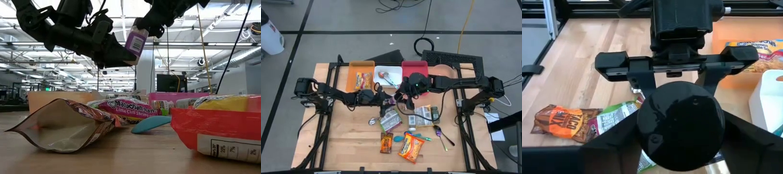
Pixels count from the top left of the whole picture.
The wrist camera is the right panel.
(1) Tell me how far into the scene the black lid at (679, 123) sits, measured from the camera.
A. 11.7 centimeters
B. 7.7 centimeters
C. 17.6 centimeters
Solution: B. 7.7 centimeters
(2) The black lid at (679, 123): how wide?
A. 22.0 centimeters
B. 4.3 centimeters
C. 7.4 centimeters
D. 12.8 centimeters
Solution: B. 4.3 centimeters
